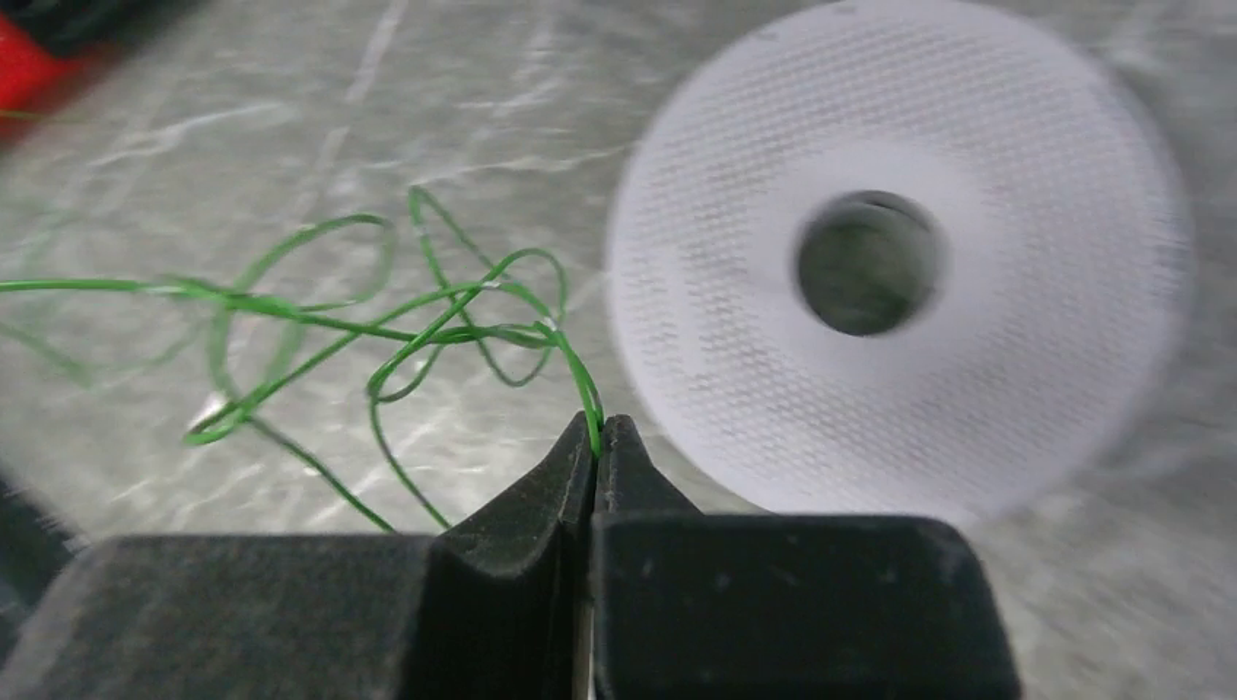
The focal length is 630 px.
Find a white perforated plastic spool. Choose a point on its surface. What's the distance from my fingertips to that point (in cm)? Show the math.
Where the fingertips would meet: pixel (605, 426), depth ≈ 14.9 cm
White perforated plastic spool: pixel (912, 98), depth ≈ 23.1 cm
Forward = object depth − fingertip depth = 23.1 − 14.9 = 8.2 cm
Right of the fingertips ≈ 10.9 cm
Down from the fingertips ≈ -11.0 cm
Straight-line distance = √(forward² + right² + down²) = √(8.2² + 10.9² + (-11.0)²) = 17.5 cm
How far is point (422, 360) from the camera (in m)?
0.352
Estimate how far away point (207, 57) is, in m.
0.393
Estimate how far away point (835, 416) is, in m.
0.235
